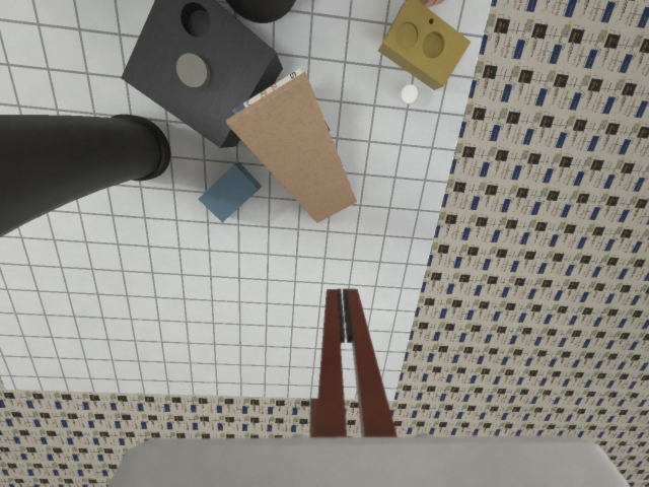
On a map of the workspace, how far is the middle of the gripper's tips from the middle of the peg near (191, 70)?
about 8 inches
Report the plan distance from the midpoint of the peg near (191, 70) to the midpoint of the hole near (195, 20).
about 2 inches
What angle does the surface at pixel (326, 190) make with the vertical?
about 40 deg
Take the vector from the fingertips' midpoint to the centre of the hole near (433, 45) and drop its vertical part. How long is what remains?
about 9 inches
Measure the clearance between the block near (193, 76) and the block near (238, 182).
about 1 inch
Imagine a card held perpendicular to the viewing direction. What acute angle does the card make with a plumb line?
about 69 deg
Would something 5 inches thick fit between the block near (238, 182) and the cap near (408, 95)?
yes
